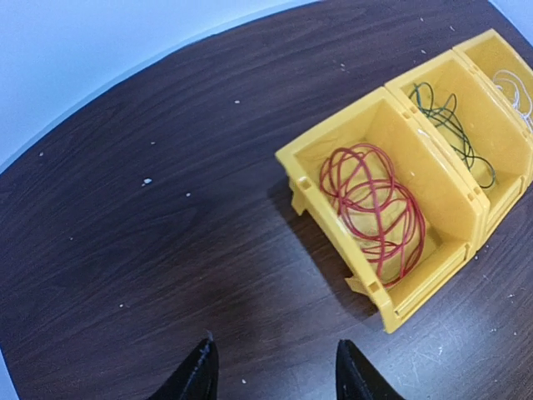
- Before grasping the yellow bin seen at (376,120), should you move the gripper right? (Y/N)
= Y
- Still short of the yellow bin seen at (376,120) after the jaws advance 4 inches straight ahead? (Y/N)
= Y
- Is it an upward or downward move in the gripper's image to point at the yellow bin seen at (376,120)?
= up
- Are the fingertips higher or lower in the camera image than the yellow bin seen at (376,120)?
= lower
